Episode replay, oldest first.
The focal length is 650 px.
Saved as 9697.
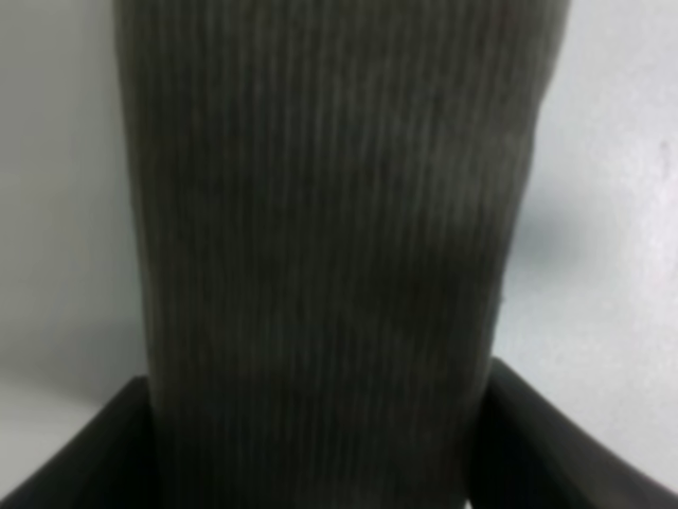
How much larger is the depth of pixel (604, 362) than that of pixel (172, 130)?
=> 41 mm
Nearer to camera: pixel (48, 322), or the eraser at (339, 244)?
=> the eraser at (339, 244)
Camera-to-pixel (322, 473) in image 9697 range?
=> 103 mm
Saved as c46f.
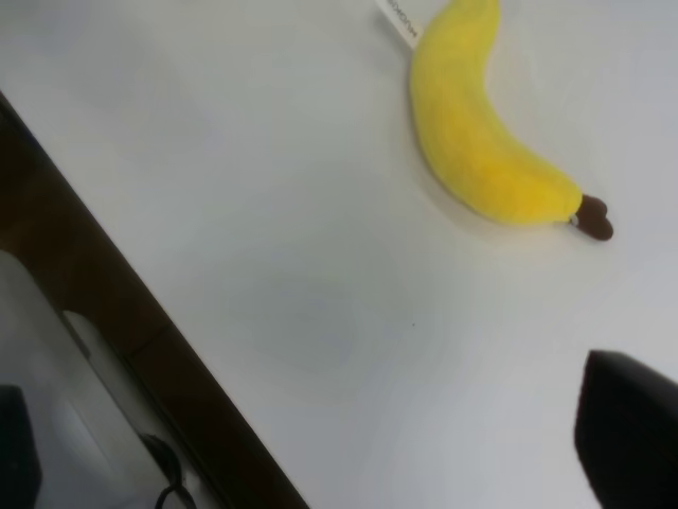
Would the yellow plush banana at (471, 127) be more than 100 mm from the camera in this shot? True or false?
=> true
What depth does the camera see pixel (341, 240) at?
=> 369 mm
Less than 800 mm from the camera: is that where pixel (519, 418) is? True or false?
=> true
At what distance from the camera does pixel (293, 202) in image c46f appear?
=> 380 mm
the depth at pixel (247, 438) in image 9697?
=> 100 mm
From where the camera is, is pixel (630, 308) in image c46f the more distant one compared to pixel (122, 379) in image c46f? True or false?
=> false
